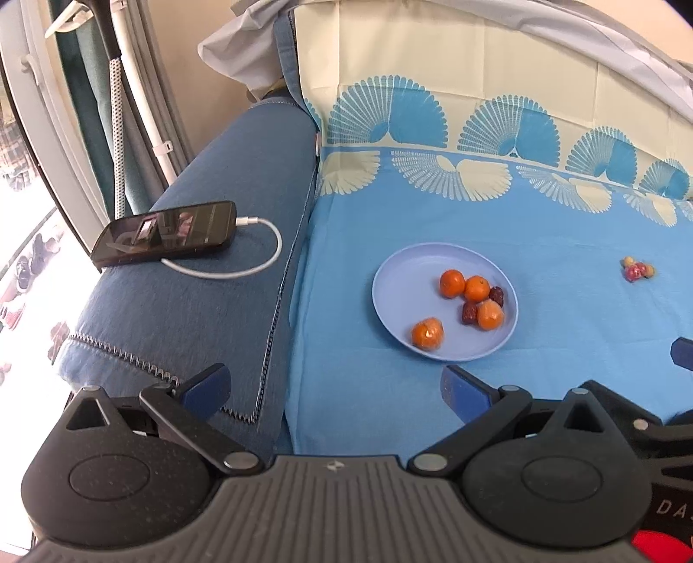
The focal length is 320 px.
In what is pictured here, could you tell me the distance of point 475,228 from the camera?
0.523 m

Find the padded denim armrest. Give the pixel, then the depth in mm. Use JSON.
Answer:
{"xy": [194, 303], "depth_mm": 262}

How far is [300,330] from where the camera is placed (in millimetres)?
389

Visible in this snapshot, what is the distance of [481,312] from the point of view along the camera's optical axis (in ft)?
1.232

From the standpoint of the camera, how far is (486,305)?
1.233ft

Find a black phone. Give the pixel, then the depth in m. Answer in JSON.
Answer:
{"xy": [166, 237], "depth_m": 0.285}

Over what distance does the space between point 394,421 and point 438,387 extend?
0.065 m

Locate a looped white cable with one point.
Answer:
(279,244)

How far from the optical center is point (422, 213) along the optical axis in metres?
0.557

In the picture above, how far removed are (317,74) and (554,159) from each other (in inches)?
23.14

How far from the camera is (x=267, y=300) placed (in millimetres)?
354

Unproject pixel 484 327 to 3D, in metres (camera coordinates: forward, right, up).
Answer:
(0.373, 0.183, -0.048)

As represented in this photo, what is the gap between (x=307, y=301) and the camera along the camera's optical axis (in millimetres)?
425

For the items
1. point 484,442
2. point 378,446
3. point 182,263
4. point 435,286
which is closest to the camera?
point 484,442

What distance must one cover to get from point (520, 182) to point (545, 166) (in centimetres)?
12.3

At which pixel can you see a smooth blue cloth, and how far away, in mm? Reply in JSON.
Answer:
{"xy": [390, 225], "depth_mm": 540}

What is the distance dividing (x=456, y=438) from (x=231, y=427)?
0.225 meters

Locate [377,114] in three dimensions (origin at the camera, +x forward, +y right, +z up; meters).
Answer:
(0.606, 0.083, 0.369)

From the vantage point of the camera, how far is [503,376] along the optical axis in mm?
339

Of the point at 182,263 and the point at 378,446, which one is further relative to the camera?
the point at 378,446

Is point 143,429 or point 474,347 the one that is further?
point 474,347
